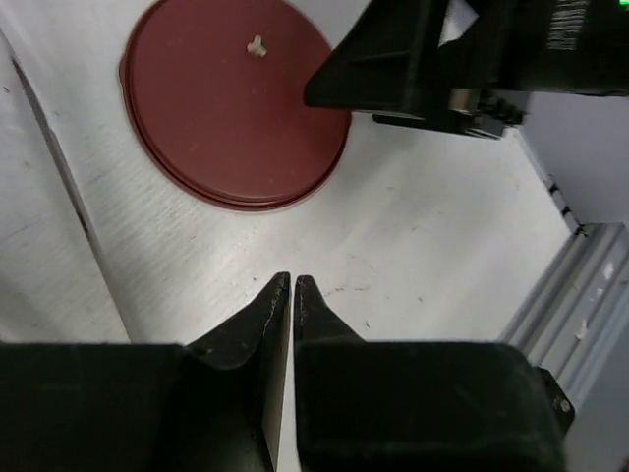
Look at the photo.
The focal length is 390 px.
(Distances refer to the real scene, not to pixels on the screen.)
The distance of the spot at pixel 398,230 from the spot at pixel 592,28 is about 16.7 cm.
From where the picture was taken, the spot at pixel 192,88 is about 22.0 cm away.
Seen from the camera, the spot at pixel 436,314 lies at a depth of 30.2 cm.
Out of the spot at pixel 143,46 and the spot at pixel 592,28, closest to the camera is the spot at pixel 592,28.
The real-world distance between the spot at pixel 469,190 and the spot at pixel 436,314 is approximately 10.7 cm.
The spot at pixel 600,153 is farther from the camera than the spot at pixel 398,230 by 7.4 cm.
The range from the camera to the spot at pixel 469,190 is 32.2 cm.
